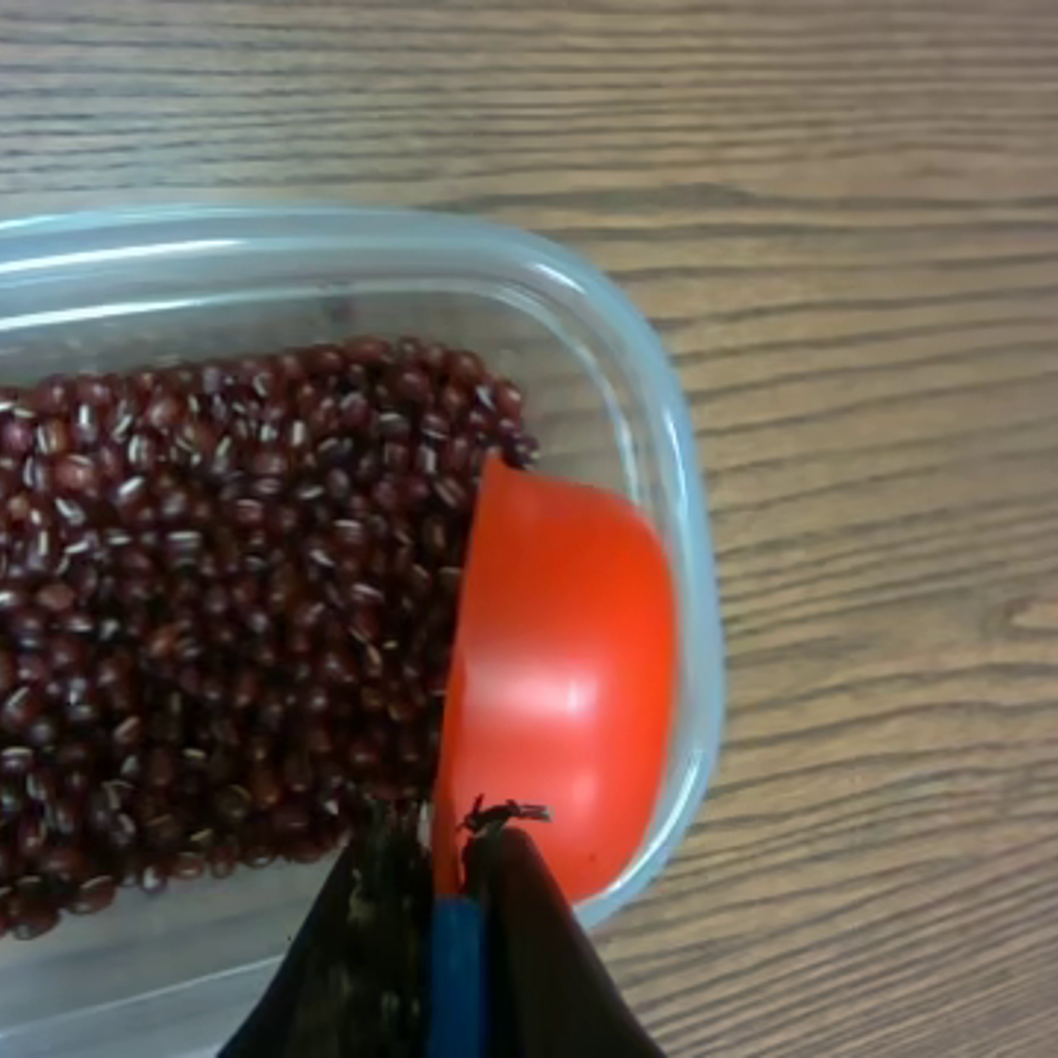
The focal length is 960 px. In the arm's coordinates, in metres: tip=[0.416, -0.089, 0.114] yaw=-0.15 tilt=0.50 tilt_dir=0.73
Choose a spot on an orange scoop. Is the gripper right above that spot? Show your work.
Orange scoop: at (568, 662)
Spot straight below the gripper: (318, 689)
Gap right in the image ≈ 0.019 m
Gap up in the image ≈ 0.017 m
Image right, in the arm's axes = (cos(yaw), sin(yaw)) = (cos(-0.15), sin(-0.15)) = (0.989, -0.149)
Image up, in the arm's axes = (-sin(yaw), cos(yaw)) = (0.149, 0.989)
Move = gap right · image right + gap up · image up = 0.019 · (0.989, -0.149) + 0.017 · (0.149, 0.989) = (0.021, 0.014) m
Target = tip + move = (0.416, -0.089) + (0.021, 0.014) = (0.437, -0.075) m
Distance to move = √(0.021² + 0.014²) = 0.025 m
Lined up (within 0.02 m)? 0.025 ≥ 0.02, so no
